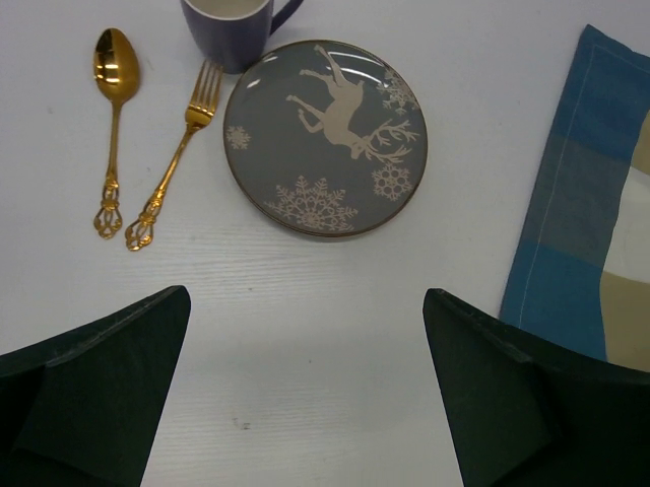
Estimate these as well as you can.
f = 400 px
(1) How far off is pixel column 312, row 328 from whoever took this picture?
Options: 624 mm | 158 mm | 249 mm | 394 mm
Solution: 394 mm
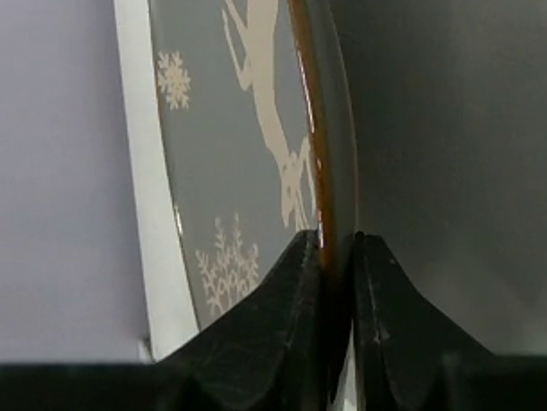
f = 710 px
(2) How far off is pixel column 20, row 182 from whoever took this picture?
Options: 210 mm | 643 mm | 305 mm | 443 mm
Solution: 643 mm
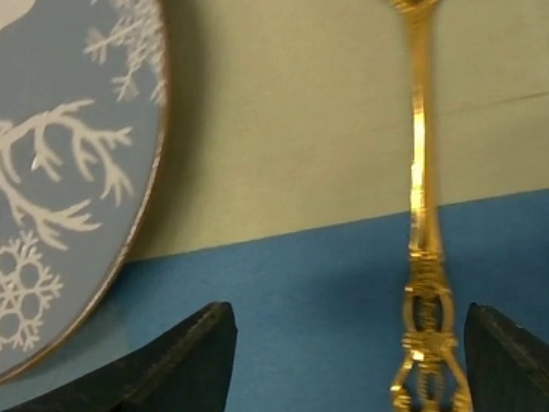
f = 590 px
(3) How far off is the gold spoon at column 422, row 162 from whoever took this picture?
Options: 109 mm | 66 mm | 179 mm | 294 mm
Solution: 179 mm
